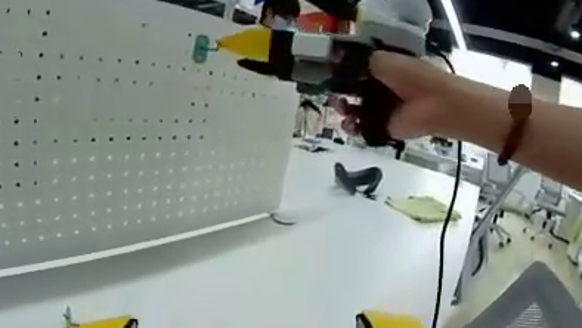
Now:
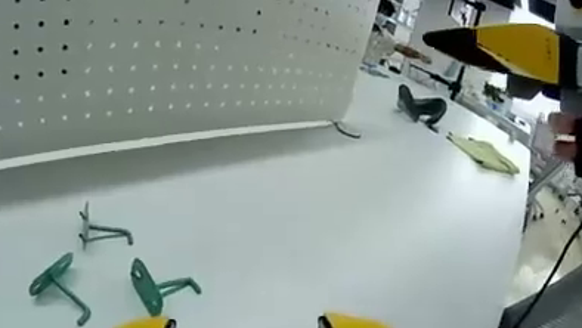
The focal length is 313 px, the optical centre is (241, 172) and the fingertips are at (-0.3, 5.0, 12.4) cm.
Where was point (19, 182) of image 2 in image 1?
[9, 289]
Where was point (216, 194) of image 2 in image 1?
[169, 292]
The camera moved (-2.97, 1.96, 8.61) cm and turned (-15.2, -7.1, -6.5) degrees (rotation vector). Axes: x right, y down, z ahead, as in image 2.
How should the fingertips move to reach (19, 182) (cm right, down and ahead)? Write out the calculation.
Match in image 1: (9, 289)
Lens distortion: too large to triangulate
Depth ≈ 26.3 cm
Right of the camera ≈ -22.7 cm
Down from the camera ≈ 1.0 cm
Offset = (right, down, depth) − fingertips = (-22.7, 1.0, 26.3) − (-0.3, 5.0, 12.4) = (-22.4, -4.0, 13.9) cm
Between the fingers? no
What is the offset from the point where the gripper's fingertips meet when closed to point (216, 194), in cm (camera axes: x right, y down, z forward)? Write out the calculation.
Match in image 1: (169, 292)
Lens distortion: too large to triangulate
Depth ≈ 32.3 cm
Right of the camera = (x − centre x) × depth / focal length = (216 − 241) × 32.3 / 313 = -2.6 cm
Down from the camera = (y − centre y) × depth / focal length = (194 − 172) × 32.3 / 313 = 2.3 cm
Offset = (right, down, depth) − fingertips = (-2.6, 2.3, 32.3) − (-0.3, 5.0, 12.4) = (-2.3, -2.7, 19.9) cm
Between the fingers? no
